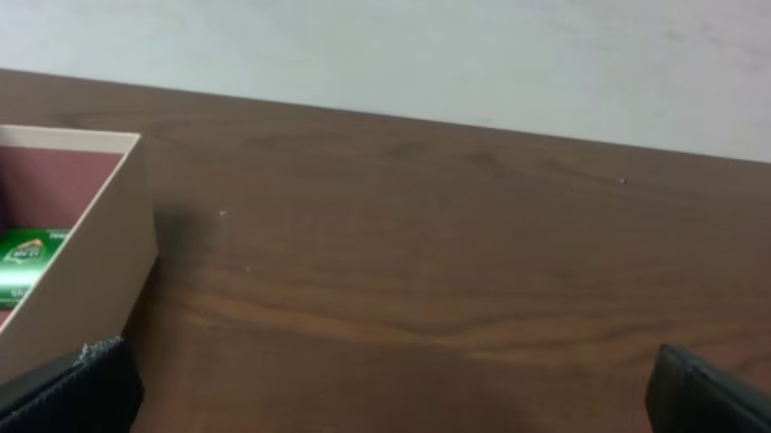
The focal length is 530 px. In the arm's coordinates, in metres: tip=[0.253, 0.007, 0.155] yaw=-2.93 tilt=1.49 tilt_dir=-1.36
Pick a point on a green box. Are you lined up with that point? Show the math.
Green box: pixel (12, 266)
Going straight down, the gripper lands: below the image
Error right in the image ≈ -0.209 m
Error up in the image ≈ 0.174 m
Image right, in the arm's axes = (cos(yaw), sin(yaw)) = (cos(-2.93), sin(-2.93)) = (-0.978, -0.210)
Image up, in the arm's axes = (-sin(yaw), cos(yaw)) = (0.210, -0.978)
Move = error right * image right + error up * image up = -0.209 * (-0.978, -0.210) + 0.174 * (0.210, -0.978) = (0.241, -0.126) m
New position = tip + move = (0.253, 0.007) + (0.241, -0.126) = (0.494, -0.119) m
Distance to move = sqrt(0.241^2 + (-0.126)^2) = 0.272 m
Lined up (within 0.02 m)? 0.272 >= 0.02, so no
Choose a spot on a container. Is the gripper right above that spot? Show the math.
Container: pixel (61, 314)
Going straight down, the gripper lands: below the image
Error right in the image ≈ -0.138 m
Error up in the image ≈ 0.107 m
Image right, in the arm's axes = (cos(yaw), sin(yaw)) = (cos(-2.93), sin(-2.93)) = (-0.978, -0.210)
Image up, in the arm's axes = (-sin(yaw), cos(yaw)) = (0.210, -0.978)
Move = error right * image right + error up * image up = -0.138 * (-0.978, -0.210) + 0.107 * (0.210, -0.978) = (0.157, -0.076) m
New position = tip + move = (0.253, 0.007) + (0.157, -0.076) = (0.410, -0.069) m
Distance to move = sqrt(0.157^2 + (-0.076)^2) = 0.174 m
Lined up (within 0.02 m)? 0.174 >= 0.02, so no
